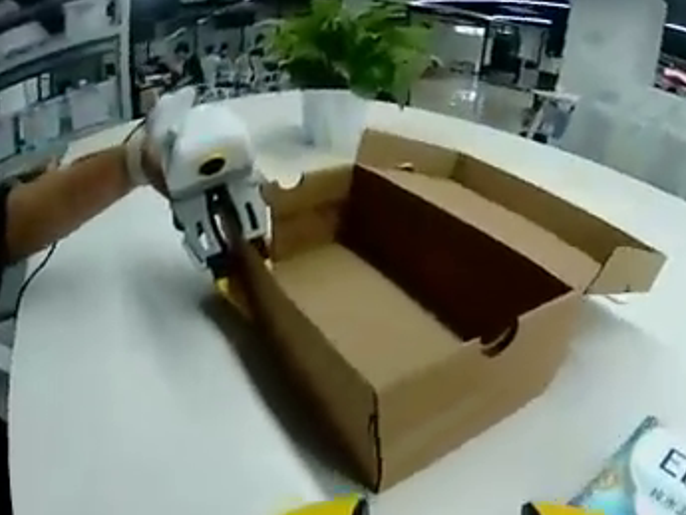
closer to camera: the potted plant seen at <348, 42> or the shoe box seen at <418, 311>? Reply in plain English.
The shoe box sits closer.
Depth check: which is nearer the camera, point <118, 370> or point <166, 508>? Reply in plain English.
Point <166, 508> sits closer.
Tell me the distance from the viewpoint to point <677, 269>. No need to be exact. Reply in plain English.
Estimated at 43 cm.
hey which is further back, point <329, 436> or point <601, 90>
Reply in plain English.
Point <601, 90>, by depth.
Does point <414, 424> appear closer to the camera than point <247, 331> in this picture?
yes
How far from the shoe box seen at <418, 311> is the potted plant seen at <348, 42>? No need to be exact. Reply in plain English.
Around 62 cm, point to point.
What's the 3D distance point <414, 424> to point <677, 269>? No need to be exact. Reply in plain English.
Around 48 cm, point to point.
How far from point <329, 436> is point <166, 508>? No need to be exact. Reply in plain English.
Straight line: 12 cm.
